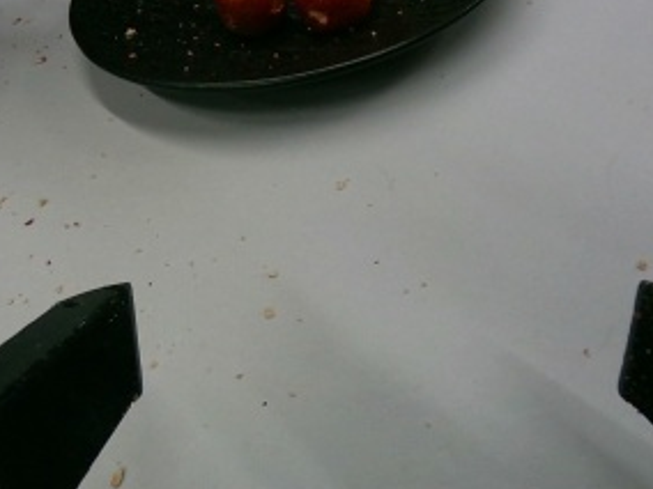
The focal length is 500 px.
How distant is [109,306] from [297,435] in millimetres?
60

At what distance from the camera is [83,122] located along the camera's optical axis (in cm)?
21.4

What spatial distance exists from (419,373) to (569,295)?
0.148 feet

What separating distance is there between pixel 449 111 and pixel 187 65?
0.100 meters

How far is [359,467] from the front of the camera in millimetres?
114

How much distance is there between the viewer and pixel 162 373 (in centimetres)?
13.7

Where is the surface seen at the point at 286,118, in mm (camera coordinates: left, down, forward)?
(15, -48, 193)

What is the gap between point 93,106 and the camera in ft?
0.721

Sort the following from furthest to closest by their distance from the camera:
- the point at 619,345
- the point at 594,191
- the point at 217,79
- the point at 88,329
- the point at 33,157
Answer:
the point at 33,157 → the point at 217,79 → the point at 594,191 → the point at 619,345 → the point at 88,329

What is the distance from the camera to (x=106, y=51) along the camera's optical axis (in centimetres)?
20.4

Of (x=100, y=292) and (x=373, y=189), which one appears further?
(x=373, y=189)

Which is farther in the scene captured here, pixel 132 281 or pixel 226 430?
pixel 132 281

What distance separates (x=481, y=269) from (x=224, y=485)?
87mm

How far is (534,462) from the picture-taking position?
0.108 m

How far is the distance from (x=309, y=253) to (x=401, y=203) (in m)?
0.033

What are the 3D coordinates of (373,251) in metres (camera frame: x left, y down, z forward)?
(-0.014, 0.002, 0.149)

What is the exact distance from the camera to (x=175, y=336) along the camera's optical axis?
14.3 cm

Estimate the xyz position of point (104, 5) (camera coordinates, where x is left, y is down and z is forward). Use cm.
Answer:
(10.2, -11.0, 23.2)

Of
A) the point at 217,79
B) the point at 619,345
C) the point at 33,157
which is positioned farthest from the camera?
the point at 33,157

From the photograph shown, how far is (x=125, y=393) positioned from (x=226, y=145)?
0.121 metres

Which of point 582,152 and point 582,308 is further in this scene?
point 582,152

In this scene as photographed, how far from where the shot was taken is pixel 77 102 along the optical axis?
224 millimetres

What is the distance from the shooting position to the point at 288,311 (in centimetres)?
14.2
